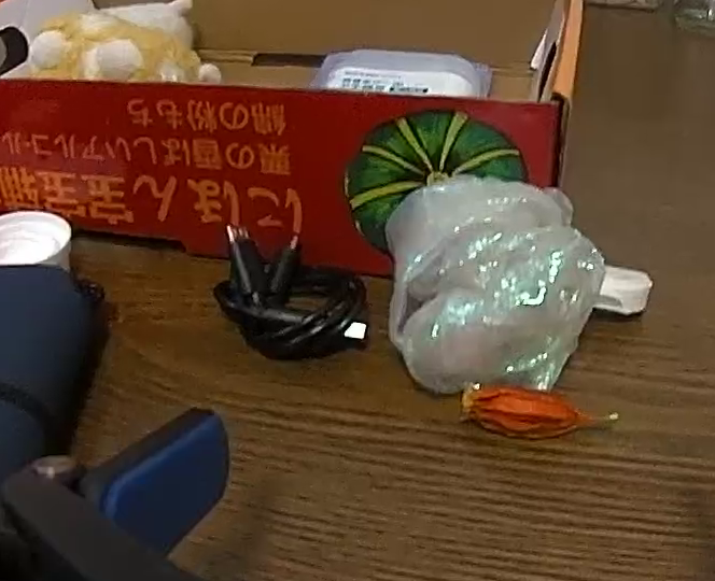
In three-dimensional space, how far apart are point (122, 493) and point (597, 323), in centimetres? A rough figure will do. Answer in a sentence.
The real-world distance between point (122, 493) and point (597, 323) is approximately 19 centimetres.
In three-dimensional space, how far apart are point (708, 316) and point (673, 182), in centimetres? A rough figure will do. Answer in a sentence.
The real-world distance between point (708, 316) and point (673, 182) is approximately 10 centimetres.
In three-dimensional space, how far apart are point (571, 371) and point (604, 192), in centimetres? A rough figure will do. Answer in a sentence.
The real-world distance between point (571, 371) and point (604, 192) is approximately 12 centimetres.
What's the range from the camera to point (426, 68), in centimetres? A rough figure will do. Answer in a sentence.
In camera coordinates, point (426, 68) has a depth of 32 centimetres.
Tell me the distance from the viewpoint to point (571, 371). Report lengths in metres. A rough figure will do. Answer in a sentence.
Along the camera's viewing axis, point (571, 371) is 0.24 metres out.
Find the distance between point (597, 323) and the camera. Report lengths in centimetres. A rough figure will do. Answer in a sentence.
In this image, the depth of point (597, 323) is roughly 26 centimetres.
